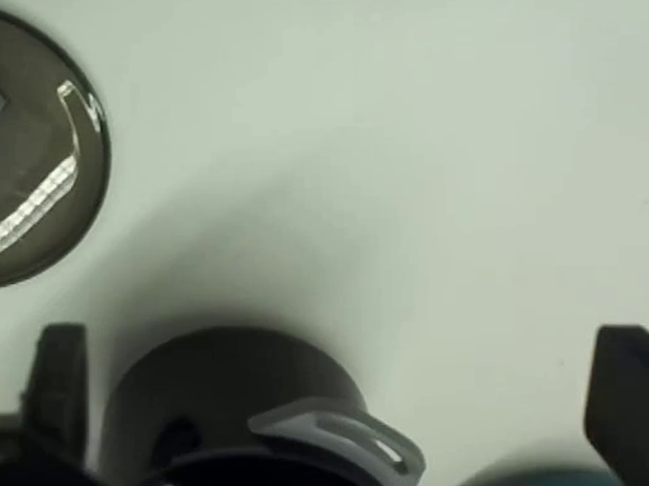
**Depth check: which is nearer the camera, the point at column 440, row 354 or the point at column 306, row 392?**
The point at column 306, row 392, by the look of it.

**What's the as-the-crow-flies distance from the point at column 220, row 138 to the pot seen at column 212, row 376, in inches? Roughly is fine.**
Close to 3 in.

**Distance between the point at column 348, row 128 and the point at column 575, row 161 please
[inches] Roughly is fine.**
Somewhere around 4 in.

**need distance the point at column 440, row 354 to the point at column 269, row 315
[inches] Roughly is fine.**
About 3 in apart.

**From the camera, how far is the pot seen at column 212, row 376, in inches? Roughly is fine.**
Estimated at 13 in.

